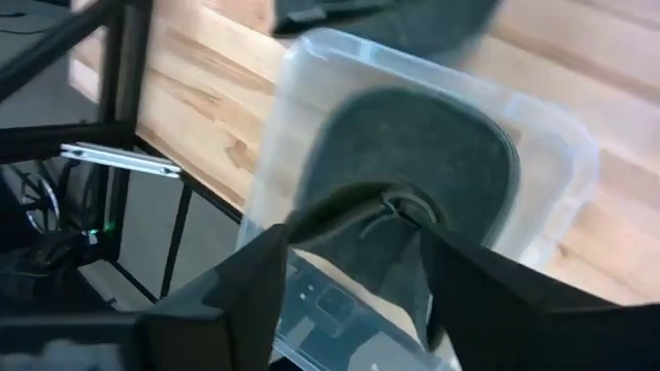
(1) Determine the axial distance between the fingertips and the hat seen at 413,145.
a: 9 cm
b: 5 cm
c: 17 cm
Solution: c
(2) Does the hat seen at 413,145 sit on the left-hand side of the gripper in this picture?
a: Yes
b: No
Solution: b
